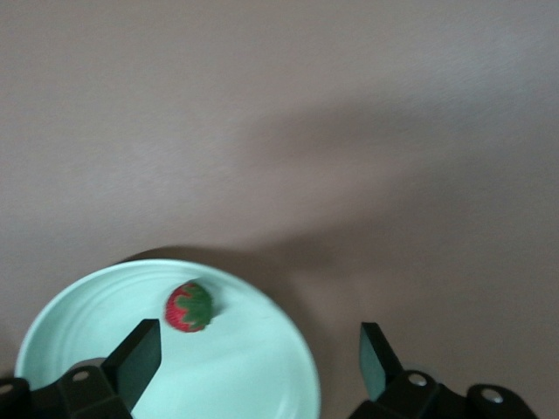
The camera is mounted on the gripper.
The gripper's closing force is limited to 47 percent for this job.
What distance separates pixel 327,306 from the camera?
23.9 centimeters
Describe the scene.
A pale mint-green plate with a red strawberry on it sits on a plain greyish-beige surface. Two dark gripper fingers reach in from the bottom of the view, one over the plate and one to its right. Soft shadows fall across the surface.
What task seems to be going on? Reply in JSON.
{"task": "picking up or placing a strawberry", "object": "strawberry", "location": "plate"}
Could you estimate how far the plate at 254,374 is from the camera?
24.1 centimeters
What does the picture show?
It shows a strawberry with a green top on a light green plate, seen between the dark fingers of a gripper.
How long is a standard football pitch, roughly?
About 105 metres
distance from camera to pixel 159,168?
22.1 centimeters
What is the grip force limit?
The closing force is limited to 47 percent.
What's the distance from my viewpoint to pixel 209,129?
21.7 centimeters
